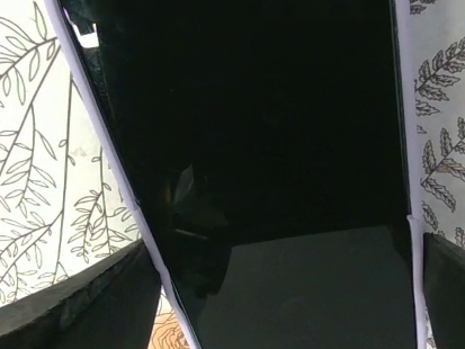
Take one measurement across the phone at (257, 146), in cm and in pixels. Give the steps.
True span ≈ 7.5 cm
Opposite edges: (108, 158), (415, 134)
Span in the image = √((415 − 108)² + (158 − 134)²) = 308 px
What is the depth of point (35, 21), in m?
0.11
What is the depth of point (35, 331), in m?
0.08
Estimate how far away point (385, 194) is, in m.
0.12
